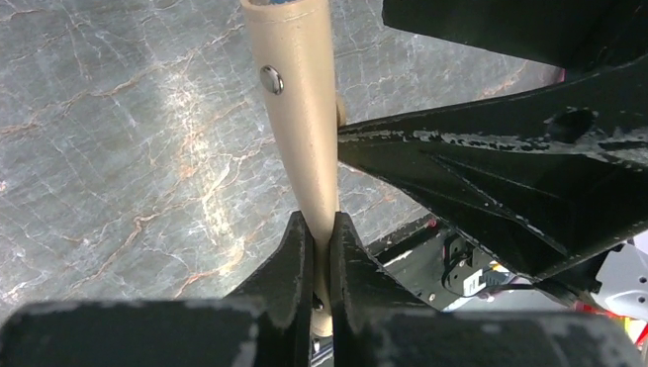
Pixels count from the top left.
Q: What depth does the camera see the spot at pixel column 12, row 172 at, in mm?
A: 251 mm.
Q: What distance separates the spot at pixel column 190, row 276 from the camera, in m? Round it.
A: 0.34 m.
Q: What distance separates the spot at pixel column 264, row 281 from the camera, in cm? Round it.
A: 9 cm.
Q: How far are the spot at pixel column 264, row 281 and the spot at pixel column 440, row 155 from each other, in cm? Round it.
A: 7 cm.
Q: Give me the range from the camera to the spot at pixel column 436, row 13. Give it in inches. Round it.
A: 7 in.
